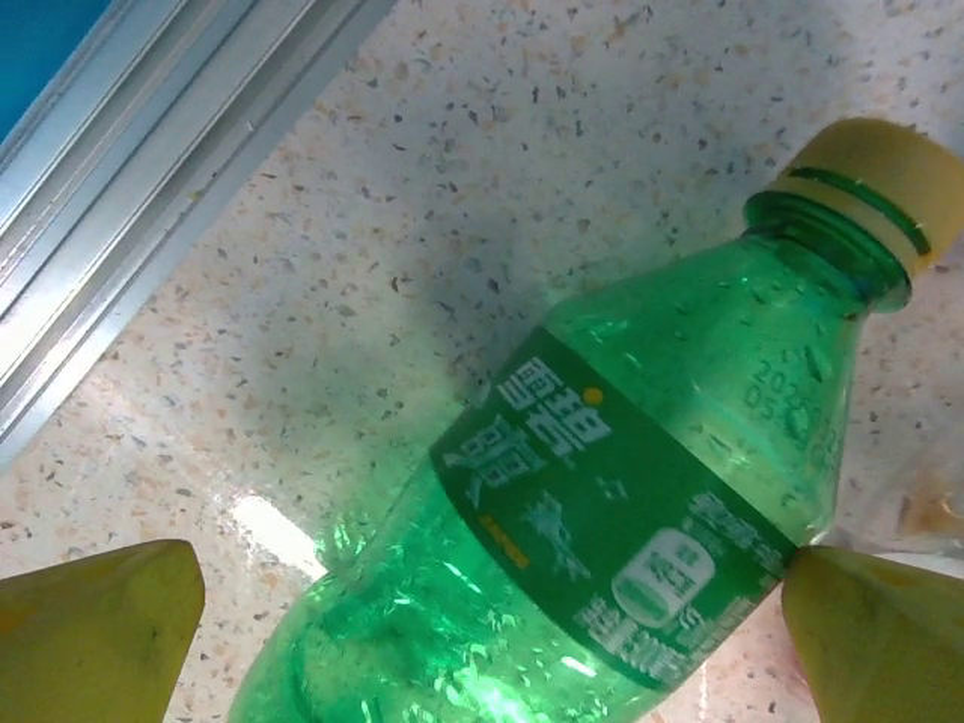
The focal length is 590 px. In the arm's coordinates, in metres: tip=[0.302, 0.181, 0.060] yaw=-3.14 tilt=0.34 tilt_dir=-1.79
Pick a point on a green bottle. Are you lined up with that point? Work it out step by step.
Green bottle: pixel (633, 514)
Spot straight below the gripper: (489, 576)
Error right in the image ≈ 0.020 m
Error up in the image ≈ 0.013 m
Image right, in the arm's axes = (cos(yaw), sin(yaw)) = (cos(-3.14), sin(-3.14)) = (-1.000, -0.002)
Image up, in the arm's axes = (-sin(yaw), cos(yaw)) = (0.002, -1.000)
Move = error right · image right + error up · image up = 0.020 · (-1.000, -0.002) + 0.013 · (0.002, -1.000) = (-0.020, -0.013) m
Target = tip + move = (0.302, 0.181) + (-0.020, -0.013) = (0.282, 0.168) m
Length of the move = √((-0.020)² + (-0.013)²) = 0.024 m
Lined up (within 0.02 m)? 0.024 ≥ 0.02, so no
